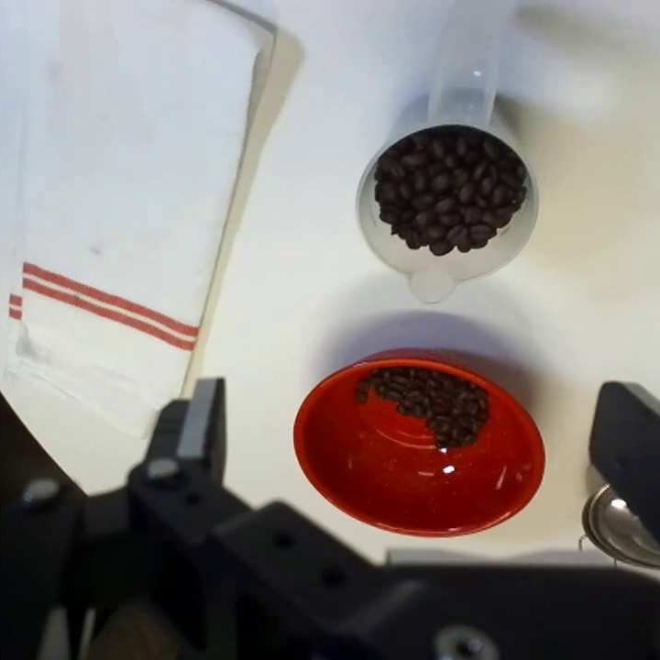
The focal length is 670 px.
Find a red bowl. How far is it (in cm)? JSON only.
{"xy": [390, 487], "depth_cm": 51.8}
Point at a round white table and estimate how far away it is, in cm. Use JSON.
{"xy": [280, 302], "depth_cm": 47.8}
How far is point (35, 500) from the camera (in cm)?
10.4
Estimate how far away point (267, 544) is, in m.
0.09
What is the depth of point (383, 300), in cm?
45.6
